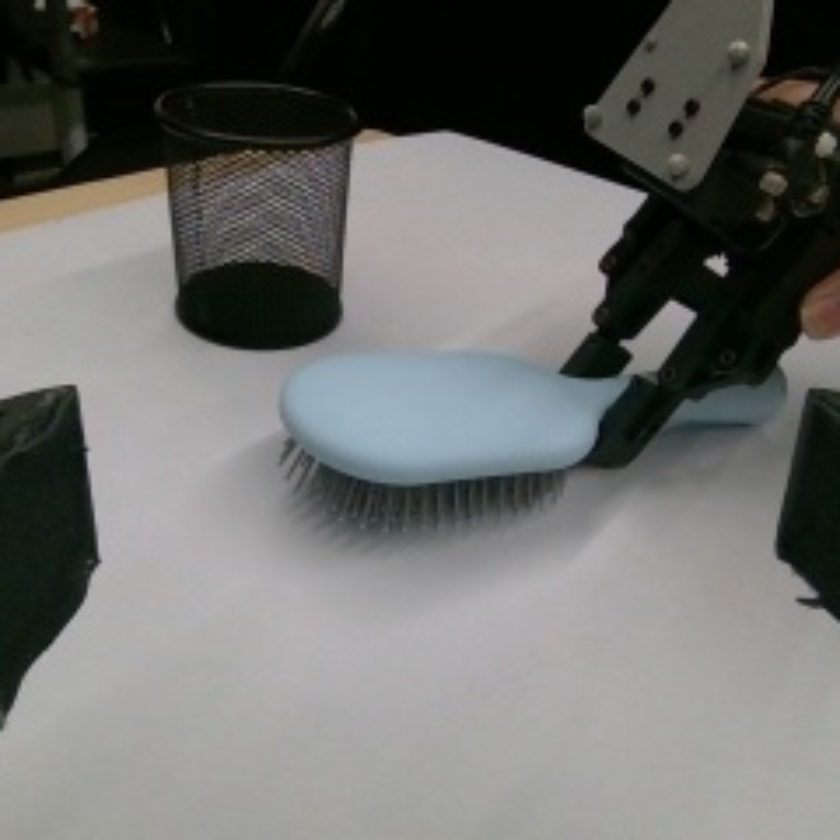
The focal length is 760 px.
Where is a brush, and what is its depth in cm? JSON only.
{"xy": [435, 435], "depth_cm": 25.2}
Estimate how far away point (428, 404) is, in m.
0.266
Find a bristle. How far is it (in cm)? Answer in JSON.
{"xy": [376, 505], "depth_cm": 27.8}
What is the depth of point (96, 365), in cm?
33.4
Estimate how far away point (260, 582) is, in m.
0.244
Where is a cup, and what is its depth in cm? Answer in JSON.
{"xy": [281, 271], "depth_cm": 33.7}
